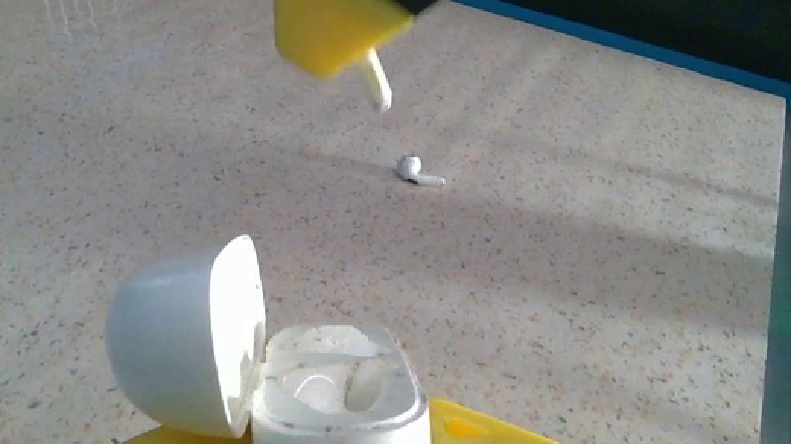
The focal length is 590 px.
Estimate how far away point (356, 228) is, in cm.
35.7
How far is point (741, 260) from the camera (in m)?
0.356
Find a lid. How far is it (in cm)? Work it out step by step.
Pixel: (186, 321)
Edges: (186, 256), (186, 431)
Size in pixels = 431 - 256 = 175 px
Actual size ≈ 1.9 cm
Distance = focal length · actual size / size in pixels = 590 · 1.9 / 175 = 6.4 cm
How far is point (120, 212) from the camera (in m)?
0.354
